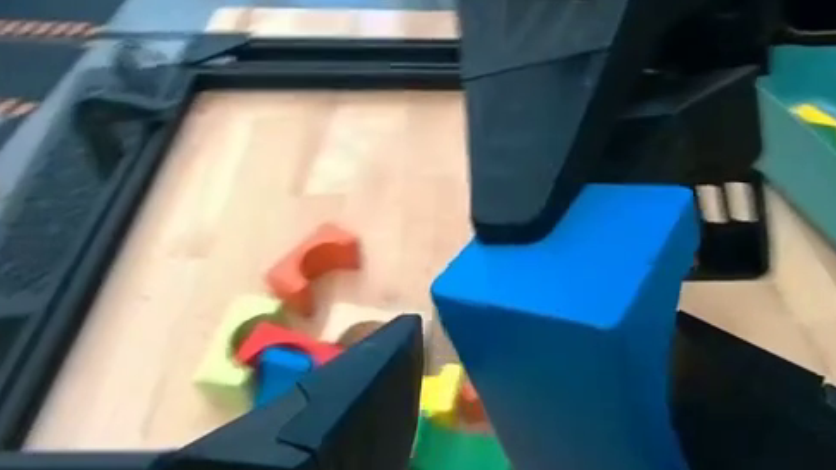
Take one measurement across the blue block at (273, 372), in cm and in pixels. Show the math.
Actual size ≈ 3.4 cm
Opposite edges: (256, 390), (296, 350)
Size in pixels = sqrt((296 - 256)^2 + (390 - 350)^2) = 57 px
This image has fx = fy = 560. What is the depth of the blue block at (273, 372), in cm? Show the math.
Distance = focal length * actual size / size in pixels = 560 * 3.4 / 57 = 33.4 cm
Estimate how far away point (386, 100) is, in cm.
55.8
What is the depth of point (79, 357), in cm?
34.4
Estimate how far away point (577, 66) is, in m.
0.092
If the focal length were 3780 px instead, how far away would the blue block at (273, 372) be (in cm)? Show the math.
Distance = focal length * actual size / size in pixels = 3780 * 3.4 / 57 = 225.5 cm
